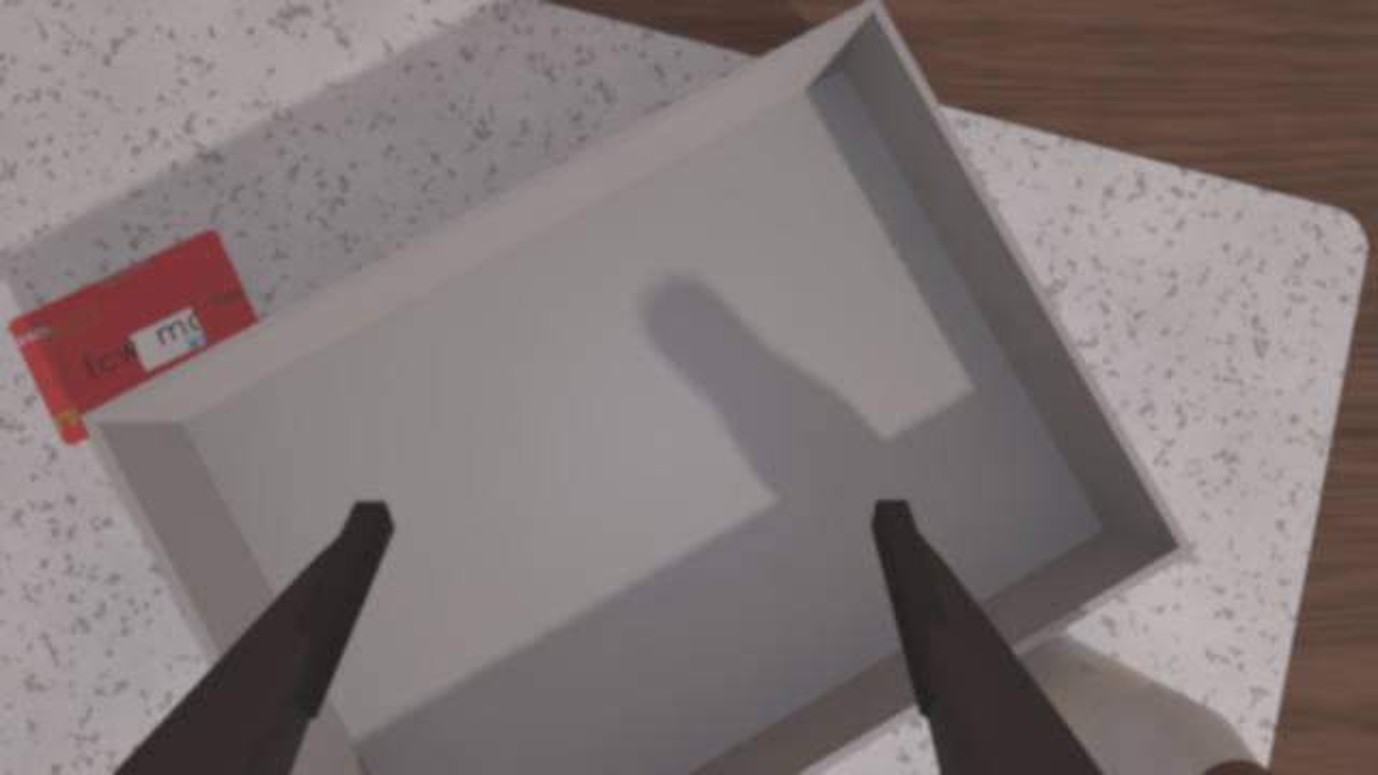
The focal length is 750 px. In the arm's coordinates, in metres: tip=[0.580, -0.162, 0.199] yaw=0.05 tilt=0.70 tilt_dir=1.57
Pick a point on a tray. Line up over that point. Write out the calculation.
Tray: at (657, 442)
Going straight down, the gripper lands at: (647, 464)
Error right in the picture: about 0.004 m
Error up in the picture: about 0.009 m
Picture right, in the arm's axes = (cos(yaw), sin(yaw)) = (cos(0.05), sin(0.05)) = (0.999, 0.050)
Picture up, in the arm's axes = (-sin(yaw), cos(yaw)) = (-0.050, 0.999)
Move = error right * picture right + error up * picture up = 0.004 * (0.999, 0.050) + 0.009 * (-0.050, 0.999) = (0.004, 0.009) m
New position = tip + move = (0.580, -0.162) + (0.004, 0.009) = (0.584, -0.153) m
Length of the move = sqrt(0.004^2 + 0.009^2) = 0.010 m
Lined up before moving (within 0.02 m)? 0.010 < 0.02, so yes
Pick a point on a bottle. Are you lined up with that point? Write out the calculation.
Bottle: at (1135, 715)
Going straight down, the gripper lands at: (647, 464)
Error right in the picture: about 0.144 m
Error up in the picture: about -0.069 m
Picture right, in the arm's axes = (cos(yaw), sin(yaw)) = (cos(0.05), sin(0.05)) = (0.999, 0.050)
Picture up, in the arm's axes = (-sin(yaw), cos(yaw)) = (-0.050, 0.999)
Move = error right * picture right + error up * picture up = 0.144 * (0.999, 0.050) + (-0.069) * (-0.050, 0.999) = (0.147, -0.062) m
New position = tip + move = (0.580, -0.162) + (0.147, -0.062) = (0.727, -0.224) m
Length of the move = sqrt(0.147^2 + (-0.062)^2) = 0.160 m
Lined up (within 0.02 m)? 0.160 >= 0.02, so no
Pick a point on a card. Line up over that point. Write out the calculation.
Card: at (130, 328)
Going straight down, the gripper lands at: (647, 464)
Error right in the picture: about -0.201 m
Error up in the picture: about 0.054 m
Picture right, in the arm's axes = (cos(yaw), sin(yaw)) = (cos(0.05), sin(0.05)) = (0.999, 0.050)
Picture up, in the arm's axes = (-sin(yaw), cos(yaw)) = (-0.050, 0.999)
Move = error right * picture right + error up * picture up = -0.201 * (0.999, 0.050) + 0.054 * (-0.050, 0.999) = (-0.203, 0.044) m
New position = tip + move = (0.580, -0.162) + (-0.203, 0.044) = (0.377, -0.118) m
Length of the move = sqrt((-0.203)^2 + 0.044^2) = 0.208 m
Lined up before moving (within 0.02 m)? 0.208 >= 0.02, so no
